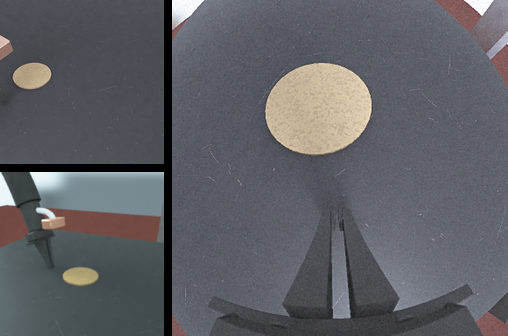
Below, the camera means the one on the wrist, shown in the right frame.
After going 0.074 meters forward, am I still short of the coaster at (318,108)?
No.
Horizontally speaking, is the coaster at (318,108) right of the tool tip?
No.
